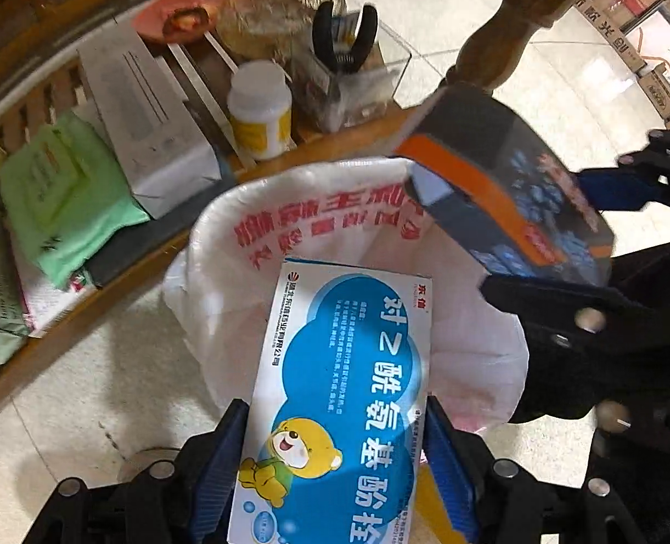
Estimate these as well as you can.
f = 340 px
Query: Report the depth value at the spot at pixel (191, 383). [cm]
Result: 39.2
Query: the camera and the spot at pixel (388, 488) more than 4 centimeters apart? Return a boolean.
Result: true
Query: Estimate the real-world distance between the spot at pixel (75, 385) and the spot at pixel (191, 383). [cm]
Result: 19.0
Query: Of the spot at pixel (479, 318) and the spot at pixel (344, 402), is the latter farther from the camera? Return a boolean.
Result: false
